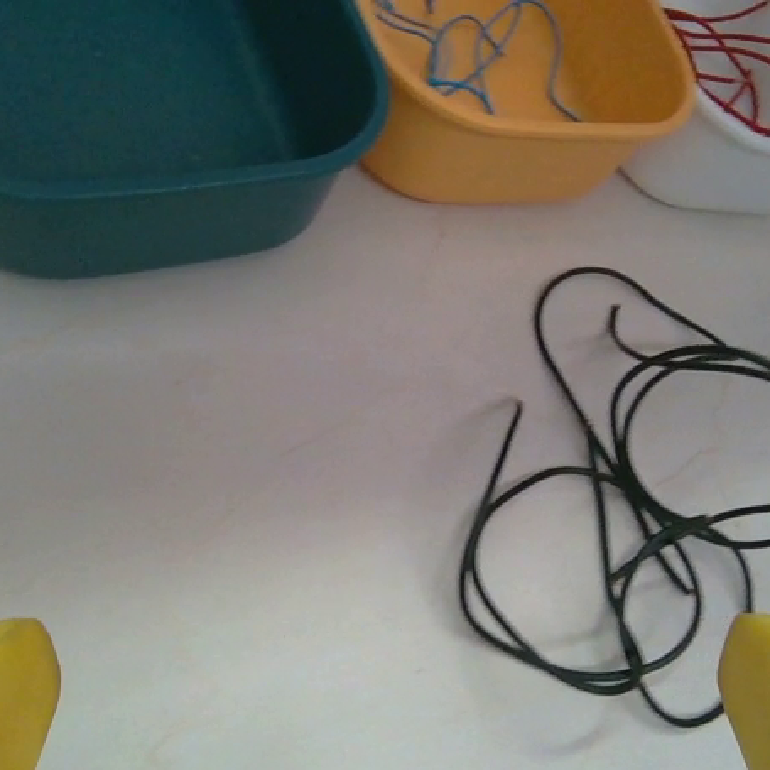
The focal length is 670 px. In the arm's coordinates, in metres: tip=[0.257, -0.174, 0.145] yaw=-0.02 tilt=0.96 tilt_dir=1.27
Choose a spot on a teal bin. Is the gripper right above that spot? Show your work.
Teal bin: pixel (80, 135)
Going straight down, the gripper lands at: (232, 694)
Offset right in the picture: about -0.079 m
Offset up in the picture: about 0.198 m
Picture right, in the arm's axes = (cos(yaw), sin(yaw)) = (cos(-0.02), sin(-0.02)) = (1.000, -0.020)
Picture up, in the arm's axes = (-sin(yaw), cos(yaw)) = (0.020, 1.000)
Move = offset right * picture right + offset up * picture up = -0.079 * (1.000, -0.020) + 0.198 * (0.020, 1.000) = (-0.075, 0.200) m
Target = tip + move = (0.257, -0.174) + (-0.075, 0.200) = (0.182, 0.026) m
Distance to move = sqrt((-0.075)^2 + 0.200^2) = 0.214 m
Lined up (within 0.02 m)? 0.214 >= 0.02, so no
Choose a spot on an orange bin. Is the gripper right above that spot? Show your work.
Orange bin: pixel (444, 151)
Going straight down, the gripper lands at: (232, 694)
Offset right in the picture: about 0.058 m
Offset up in the picture: about 0.198 m
Picture right, in the arm's axes = (cos(yaw), sin(yaw)) = (cos(-0.02), sin(-0.02)) = (1.000, -0.020)
Picture up, in the arm's axes = (-sin(yaw), cos(yaw)) = (0.020, 1.000)
Move = offset right * picture right + offset up * picture up = 0.058 * (1.000, -0.020) + 0.198 * (0.020, 1.000) = (0.062, 0.197) m
Target = tip + move = (0.257, -0.174) + (0.062, 0.197) = (0.319, 0.023) m
Distance to move = sqrt(0.062^2 + 0.197^2) = 0.207 m
Lined up (within 0.02 m)? 0.207 >= 0.02, so no
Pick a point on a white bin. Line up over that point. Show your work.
White bin: pixel (715, 168)
Going straight down, the gripper lands at: (232, 694)
Offset right in the picture: about 0.214 m
Offset up in the picture: about 0.246 m
Picture right, in the arm's axes = (cos(yaw), sin(yaw)) = (cos(-0.02), sin(-0.02)) = (1.000, -0.020)
Picture up, in the arm's axes = (-sin(yaw), cos(yaw)) = (0.020, 1.000)
Move = offset right * picture right + offset up * picture up = 0.214 * (1.000, -0.020) + 0.246 * (0.020, 1.000) = (0.219, 0.242) m
Target = tip + move = (0.257, -0.174) + (0.219, 0.242) = (0.476, 0.068) m
Distance to move = sqrt(0.219^2 + 0.242^2) = 0.326 m
Lined up before the move (within 0.02 m)? 0.326 >= 0.02, so no
